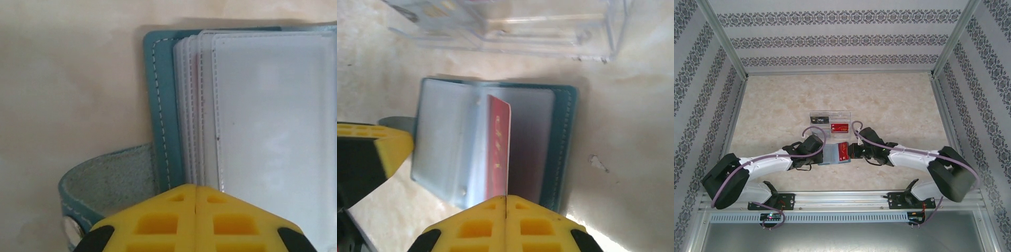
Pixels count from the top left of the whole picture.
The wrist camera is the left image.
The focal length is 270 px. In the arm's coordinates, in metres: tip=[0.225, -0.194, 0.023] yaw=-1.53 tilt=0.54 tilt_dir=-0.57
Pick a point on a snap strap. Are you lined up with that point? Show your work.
Snap strap: pixel (104, 184)
Going straight down, the gripper lands at: (186, 188)
Gap right in the image ≈ -0.031 m
Gap up in the image ≈ 0.005 m
Image right, in the arm's axes = (cos(yaw), sin(yaw)) = (cos(-1.53), sin(-1.53)) = (0.041, -0.999)
Image up, in the arm's axes = (-sin(yaw), cos(yaw)) = (0.999, 0.041)
Move = gap right × image right + gap up × image up = -0.031 × (0.041, -0.999) + 0.005 × (0.999, 0.041) = (0.004, 0.031) m
Goal = tip + move = (0.225, -0.194) + (0.004, 0.031) = (0.229, -0.163) m
Distance to move = √(0.004² + 0.031²) = 0.031 m
Lined up (within 0.02 m)? 0.031 ≥ 0.02, so no
